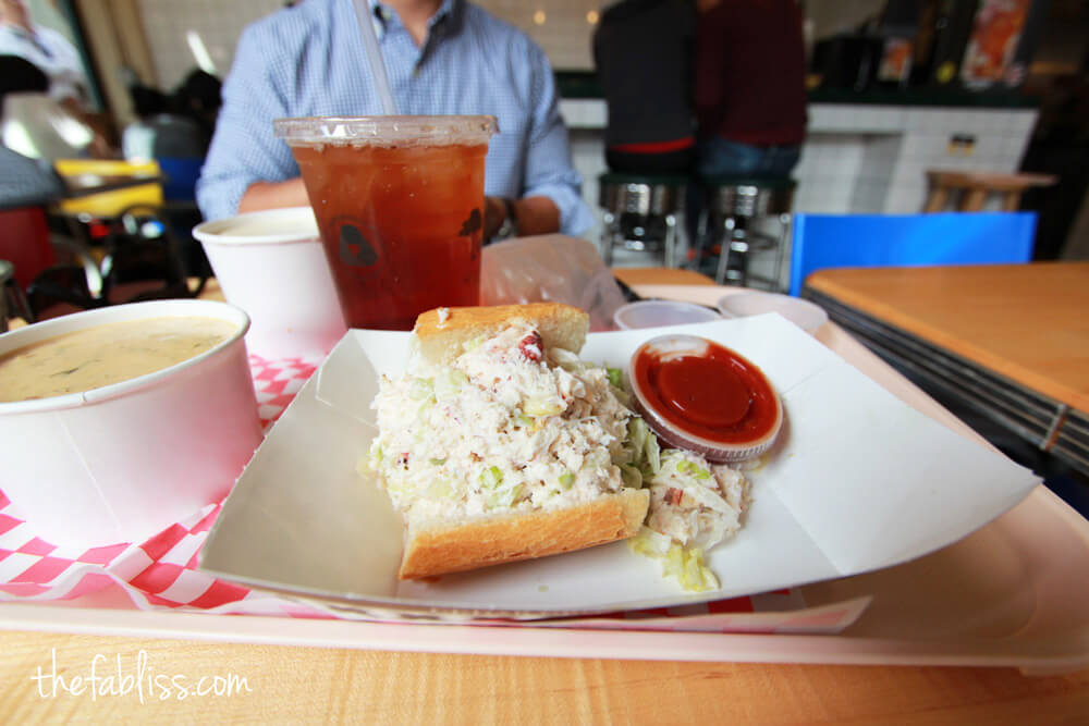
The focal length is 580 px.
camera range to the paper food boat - 21 centimetres.
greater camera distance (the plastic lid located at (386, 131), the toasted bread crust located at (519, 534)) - The plastic lid.
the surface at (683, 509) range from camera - 20 centimetres.
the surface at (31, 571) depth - 19 centimetres.
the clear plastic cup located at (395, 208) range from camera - 25 centimetres.
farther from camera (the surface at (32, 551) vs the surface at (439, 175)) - The surface at (439, 175).
